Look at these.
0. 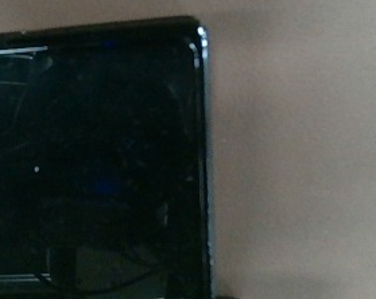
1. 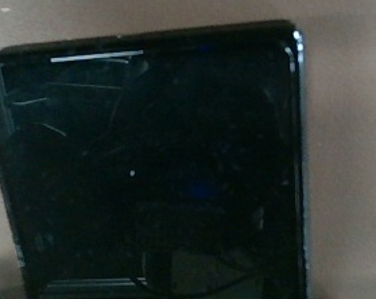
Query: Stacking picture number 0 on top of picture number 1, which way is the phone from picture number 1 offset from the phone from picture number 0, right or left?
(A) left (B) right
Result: (B) right
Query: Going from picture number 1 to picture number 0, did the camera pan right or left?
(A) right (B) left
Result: (A) right
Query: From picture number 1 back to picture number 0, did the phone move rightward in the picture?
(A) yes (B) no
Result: (B) no
